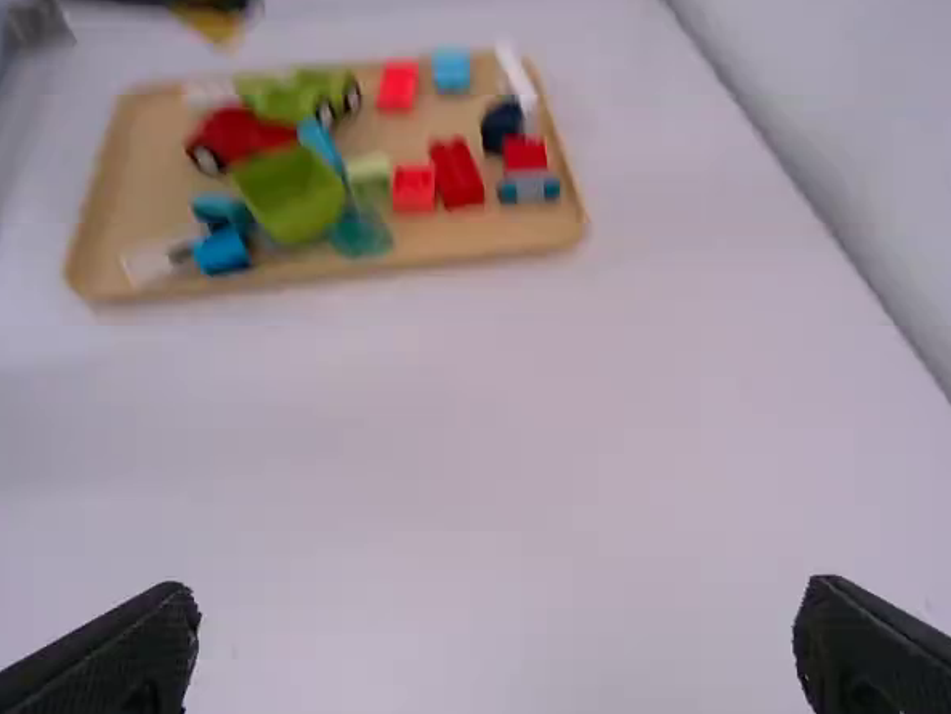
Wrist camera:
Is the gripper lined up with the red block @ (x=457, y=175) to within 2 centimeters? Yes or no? no
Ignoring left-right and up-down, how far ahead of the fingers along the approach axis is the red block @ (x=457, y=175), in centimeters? 43.2 centimeters
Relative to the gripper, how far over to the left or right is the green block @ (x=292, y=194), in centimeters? left: 15.6 centimeters
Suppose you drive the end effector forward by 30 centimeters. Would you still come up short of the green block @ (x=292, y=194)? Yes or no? yes
